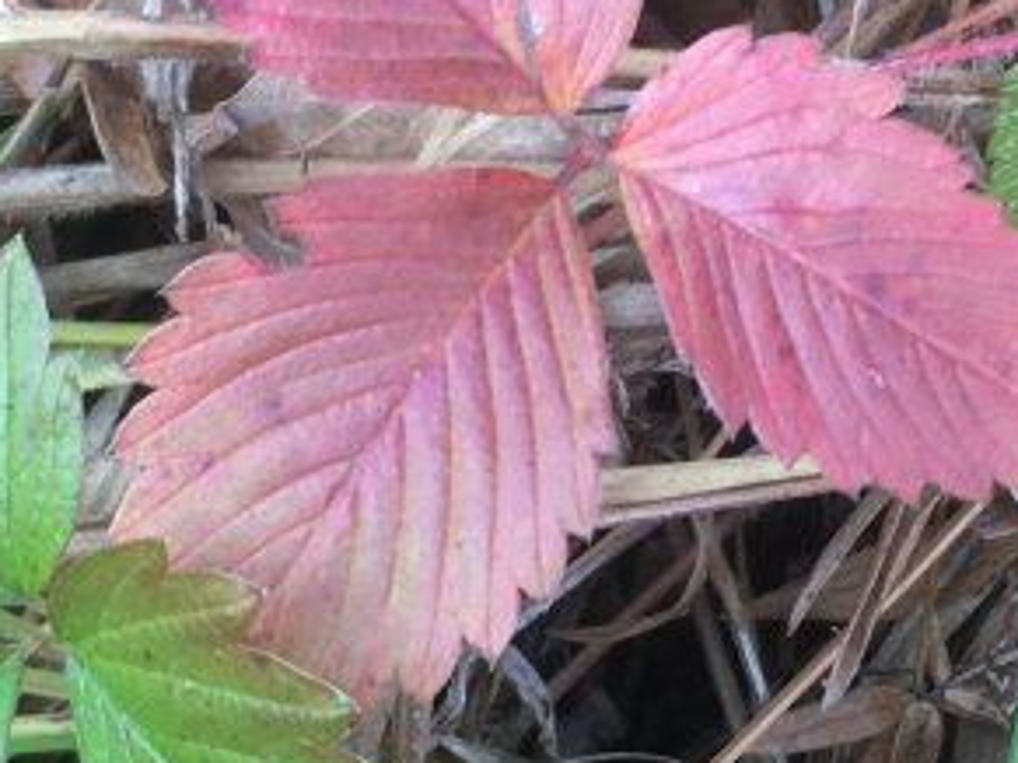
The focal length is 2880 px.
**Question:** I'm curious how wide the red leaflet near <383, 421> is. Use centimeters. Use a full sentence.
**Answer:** The real width of the red leaflet near <383, 421> is roughly 3.1cm.

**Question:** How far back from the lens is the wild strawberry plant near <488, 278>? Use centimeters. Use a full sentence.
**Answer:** Relative to the camera, the wild strawberry plant near <488, 278> sits at a depth of 16.9cm.

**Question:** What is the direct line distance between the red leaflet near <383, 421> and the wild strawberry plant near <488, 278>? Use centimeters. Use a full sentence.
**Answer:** The real-world distance between the red leaflet near <383, 421> and the wild strawberry plant near <488, 278> is approximately 1.1cm.

